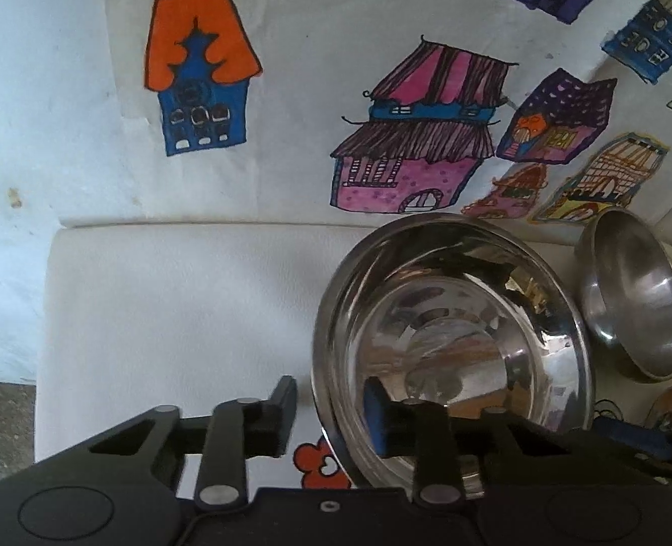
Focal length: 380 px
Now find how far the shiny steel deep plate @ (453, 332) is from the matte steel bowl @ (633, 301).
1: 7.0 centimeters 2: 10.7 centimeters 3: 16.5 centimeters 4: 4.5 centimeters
3
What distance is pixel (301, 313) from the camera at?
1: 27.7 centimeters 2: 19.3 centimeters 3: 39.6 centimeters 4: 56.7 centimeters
2
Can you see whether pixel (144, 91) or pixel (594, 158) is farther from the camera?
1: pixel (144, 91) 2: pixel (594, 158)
2
